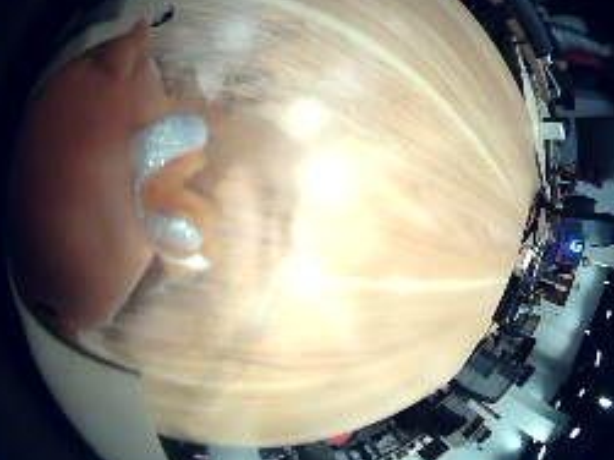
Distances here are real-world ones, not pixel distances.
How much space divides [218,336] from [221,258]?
57 mm

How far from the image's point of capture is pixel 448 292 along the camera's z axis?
0.168 meters

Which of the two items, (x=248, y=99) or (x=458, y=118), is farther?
(x=458, y=118)

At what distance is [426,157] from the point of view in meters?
0.114

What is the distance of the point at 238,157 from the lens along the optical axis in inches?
3.35

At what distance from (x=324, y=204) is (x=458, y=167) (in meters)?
0.137

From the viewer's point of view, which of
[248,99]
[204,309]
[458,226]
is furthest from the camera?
[458,226]

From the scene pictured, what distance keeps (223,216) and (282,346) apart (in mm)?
97

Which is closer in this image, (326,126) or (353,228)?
(326,126)

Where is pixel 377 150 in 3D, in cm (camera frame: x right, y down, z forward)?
(4.4, -5.0, 10.3)

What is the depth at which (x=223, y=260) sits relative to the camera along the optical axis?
9.6 centimetres

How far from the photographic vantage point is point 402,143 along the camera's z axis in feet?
0.347

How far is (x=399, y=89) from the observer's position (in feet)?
0.311

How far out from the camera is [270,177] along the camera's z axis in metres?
0.092

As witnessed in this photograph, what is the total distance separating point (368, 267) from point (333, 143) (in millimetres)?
85

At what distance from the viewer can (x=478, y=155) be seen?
13.3cm

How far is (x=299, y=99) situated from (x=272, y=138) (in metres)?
0.026

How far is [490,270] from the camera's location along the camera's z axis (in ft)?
0.665

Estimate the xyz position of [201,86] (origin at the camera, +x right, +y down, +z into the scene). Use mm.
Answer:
(-56, -69, 70)

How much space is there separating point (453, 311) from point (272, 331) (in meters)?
0.230

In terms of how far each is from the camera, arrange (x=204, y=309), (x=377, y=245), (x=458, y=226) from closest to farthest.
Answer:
(x=204, y=309) < (x=377, y=245) < (x=458, y=226)

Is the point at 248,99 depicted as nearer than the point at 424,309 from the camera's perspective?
Yes

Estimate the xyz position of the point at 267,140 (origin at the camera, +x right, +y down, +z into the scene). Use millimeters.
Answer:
(-21, -44, 86)
